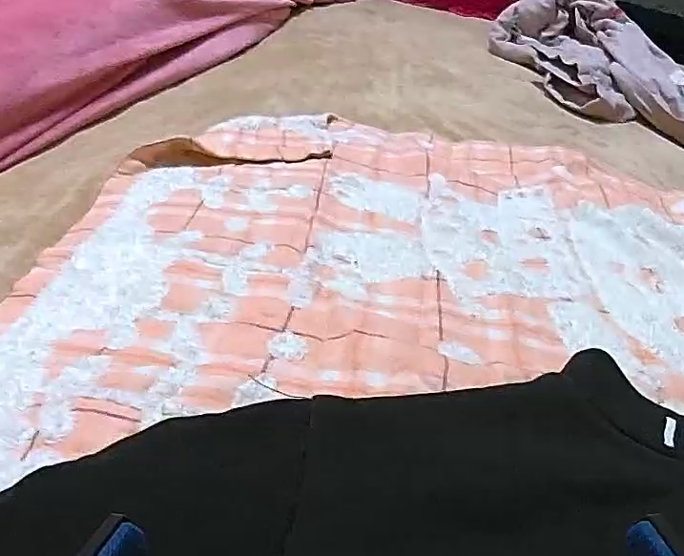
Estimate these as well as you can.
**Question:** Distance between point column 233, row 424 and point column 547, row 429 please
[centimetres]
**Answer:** Approximately 11.8cm

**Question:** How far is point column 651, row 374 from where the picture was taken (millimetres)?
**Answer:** Approximately 277mm

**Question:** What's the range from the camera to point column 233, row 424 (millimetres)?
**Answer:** Approximately 199mm

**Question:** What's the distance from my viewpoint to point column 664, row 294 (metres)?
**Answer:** Approximately 0.345m

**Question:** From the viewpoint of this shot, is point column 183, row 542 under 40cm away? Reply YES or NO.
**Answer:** YES

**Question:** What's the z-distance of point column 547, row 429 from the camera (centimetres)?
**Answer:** Approximately 21.0cm

